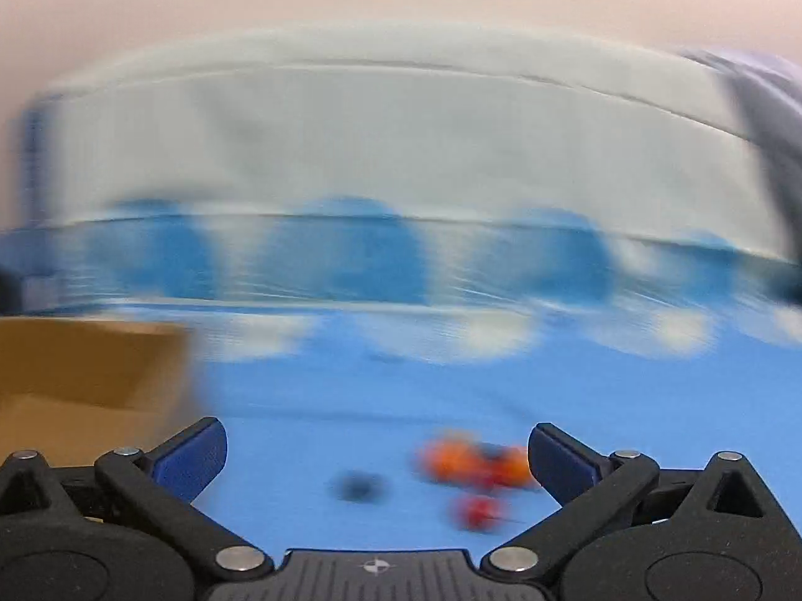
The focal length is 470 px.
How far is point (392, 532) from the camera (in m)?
0.339
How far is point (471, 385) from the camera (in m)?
0.509
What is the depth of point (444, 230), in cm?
64.3
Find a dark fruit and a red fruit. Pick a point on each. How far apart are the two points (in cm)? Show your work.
Dark fruit: at (358, 484), depth ≈ 38.7 cm
Red fruit: at (479, 512), depth ≈ 33.1 cm
Gap in the image plane ≈ 9.6 cm
Depth gap = 38.7 − 33.1 = 5.6 cm
Total distance = √(gap in the image plane² + depth gap²) = √(9.6² + 5.6²) = 11.1 cm
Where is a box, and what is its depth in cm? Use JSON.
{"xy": [41, 372], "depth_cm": 41.0}
